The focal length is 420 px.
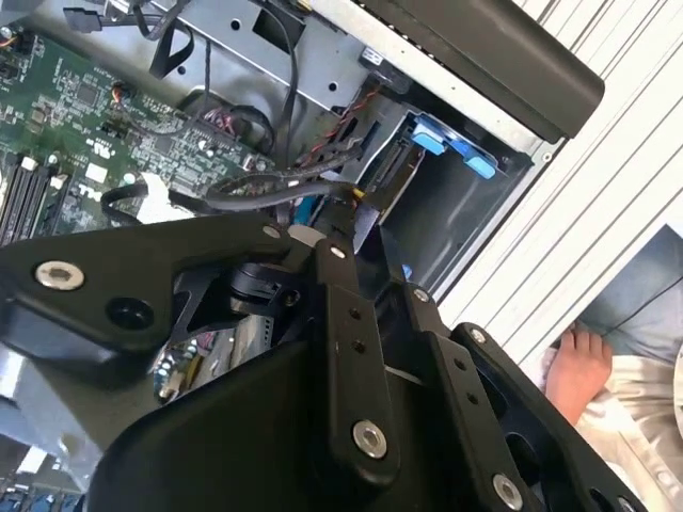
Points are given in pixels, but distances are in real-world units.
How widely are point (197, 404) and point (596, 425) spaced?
77.3cm

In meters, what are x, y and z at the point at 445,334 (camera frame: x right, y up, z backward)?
(0.028, -0.021, -0.114)

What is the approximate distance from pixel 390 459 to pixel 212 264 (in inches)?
2.24

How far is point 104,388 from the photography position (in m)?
0.065

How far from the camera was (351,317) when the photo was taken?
0.091 metres

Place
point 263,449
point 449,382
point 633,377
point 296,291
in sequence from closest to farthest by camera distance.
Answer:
1. point 263,449
2. point 449,382
3. point 296,291
4. point 633,377

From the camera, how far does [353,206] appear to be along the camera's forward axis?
0.152 m

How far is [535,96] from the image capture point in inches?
7.53

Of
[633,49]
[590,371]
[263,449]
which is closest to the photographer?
[263,449]

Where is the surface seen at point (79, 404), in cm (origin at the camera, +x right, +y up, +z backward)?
(-3.8, -2.2, -6.1)

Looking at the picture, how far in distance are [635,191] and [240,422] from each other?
19.13 inches

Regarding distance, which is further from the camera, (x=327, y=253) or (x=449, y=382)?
(x=327, y=253)

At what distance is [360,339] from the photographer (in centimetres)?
8.5

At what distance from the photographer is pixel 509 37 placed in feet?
0.590

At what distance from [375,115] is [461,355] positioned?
0.180 metres

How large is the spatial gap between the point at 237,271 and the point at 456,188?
20.0 centimetres

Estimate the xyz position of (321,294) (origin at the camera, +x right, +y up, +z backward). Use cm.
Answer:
(-0.4, -0.9, -9.8)

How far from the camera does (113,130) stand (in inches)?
12.23

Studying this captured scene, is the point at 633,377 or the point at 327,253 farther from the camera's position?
the point at 633,377

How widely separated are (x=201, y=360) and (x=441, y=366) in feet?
1.168

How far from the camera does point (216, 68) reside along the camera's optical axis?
31.2cm

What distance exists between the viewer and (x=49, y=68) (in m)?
0.288

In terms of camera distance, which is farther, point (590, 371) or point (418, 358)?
point (590, 371)
